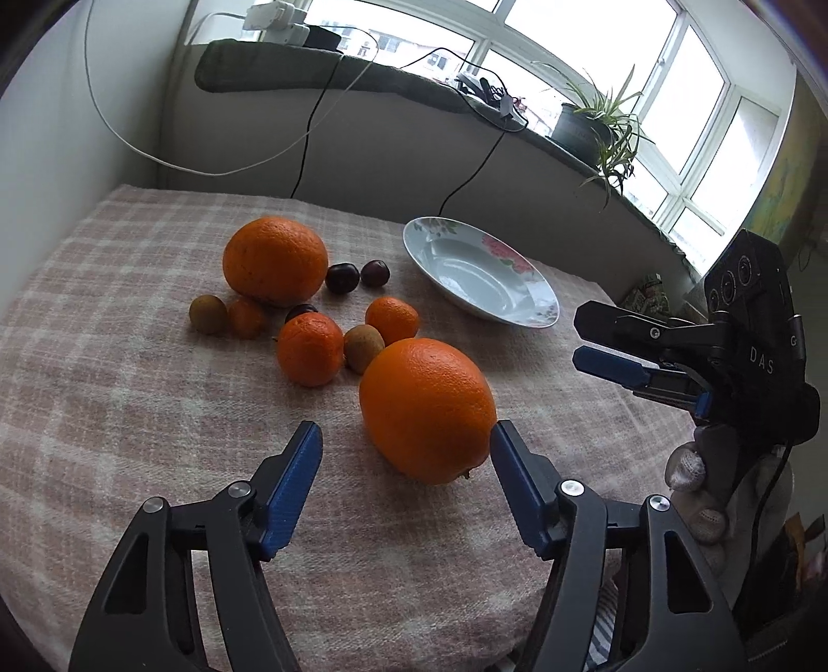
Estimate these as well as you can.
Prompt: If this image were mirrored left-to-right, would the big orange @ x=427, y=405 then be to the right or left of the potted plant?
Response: Right.

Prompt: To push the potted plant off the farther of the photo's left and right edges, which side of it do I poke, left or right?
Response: Right.

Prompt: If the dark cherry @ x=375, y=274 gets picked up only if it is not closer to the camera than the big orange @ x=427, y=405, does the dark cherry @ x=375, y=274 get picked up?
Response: Yes.

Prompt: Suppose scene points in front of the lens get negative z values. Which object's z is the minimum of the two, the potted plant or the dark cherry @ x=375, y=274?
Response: The potted plant.

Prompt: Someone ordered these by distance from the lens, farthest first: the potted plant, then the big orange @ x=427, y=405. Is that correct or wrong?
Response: Correct.

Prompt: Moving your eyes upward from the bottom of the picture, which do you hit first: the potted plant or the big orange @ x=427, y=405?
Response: The big orange.

